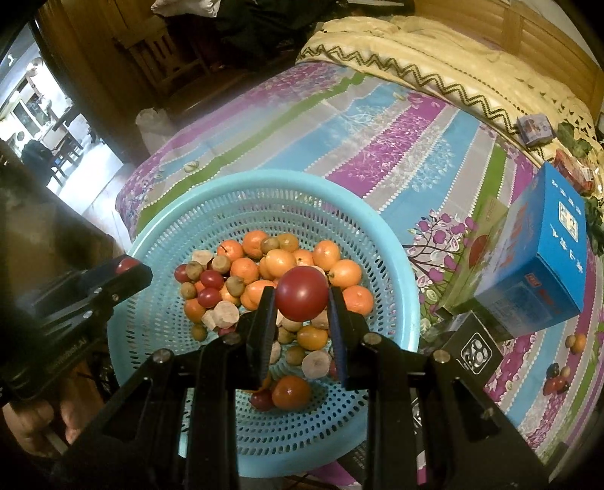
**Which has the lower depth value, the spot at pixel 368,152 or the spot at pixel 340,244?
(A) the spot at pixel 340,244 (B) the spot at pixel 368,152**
(A) the spot at pixel 340,244

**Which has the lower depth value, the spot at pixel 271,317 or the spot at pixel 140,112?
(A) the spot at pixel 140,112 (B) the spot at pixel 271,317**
(B) the spot at pixel 271,317

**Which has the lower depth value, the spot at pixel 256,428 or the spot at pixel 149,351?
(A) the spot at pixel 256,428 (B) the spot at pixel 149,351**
(A) the spot at pixel 256,428

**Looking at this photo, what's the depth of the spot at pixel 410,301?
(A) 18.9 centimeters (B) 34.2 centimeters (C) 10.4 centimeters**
(A) 18.9 centimeters

